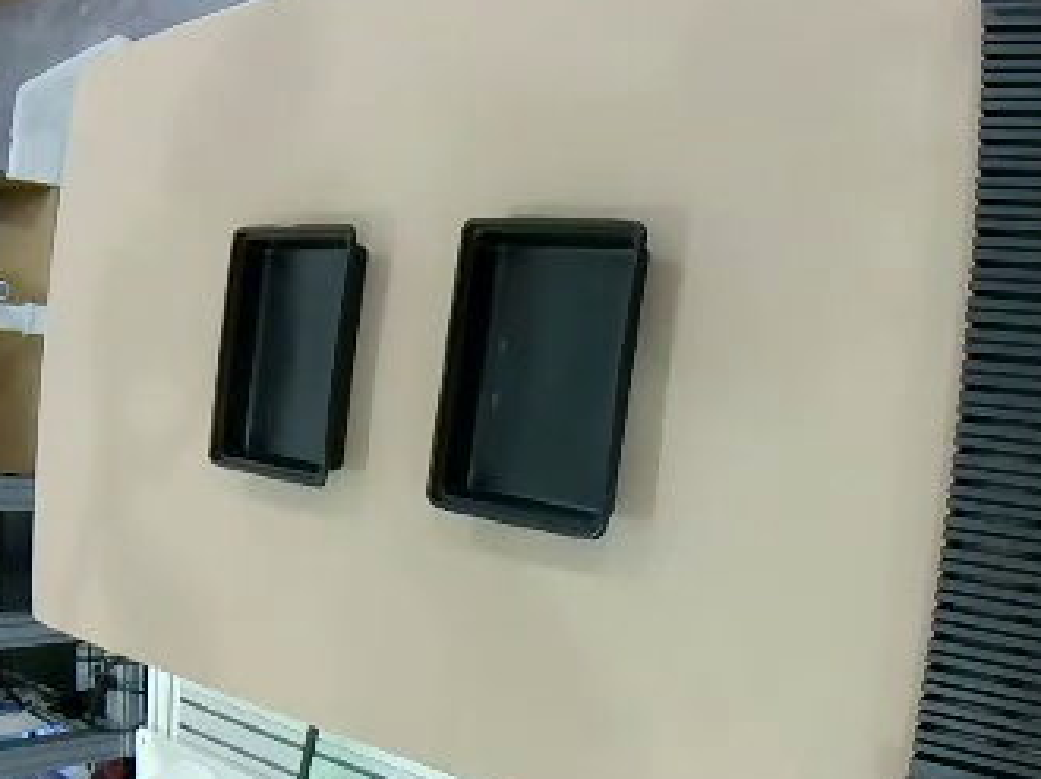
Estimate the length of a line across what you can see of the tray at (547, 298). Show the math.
Physical size ≈ 19.1 cm
Opposite edges: (517, 525), (558, 219)
Apparent size = √((558 - 517)² + (525 - 219)²) = 309 px
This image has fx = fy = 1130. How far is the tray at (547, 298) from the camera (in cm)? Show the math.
Depth = focal length × physical size / apparent size = 1130 × 19.1 / 309 = 69.8 cm
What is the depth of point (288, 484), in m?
0.863
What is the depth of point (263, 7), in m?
0.875
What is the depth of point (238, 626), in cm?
90.2
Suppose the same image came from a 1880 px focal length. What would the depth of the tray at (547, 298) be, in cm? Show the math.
Depth = focal length × physical size / apparent size = 1880 × 19.1 / 309 = 116.2 cm
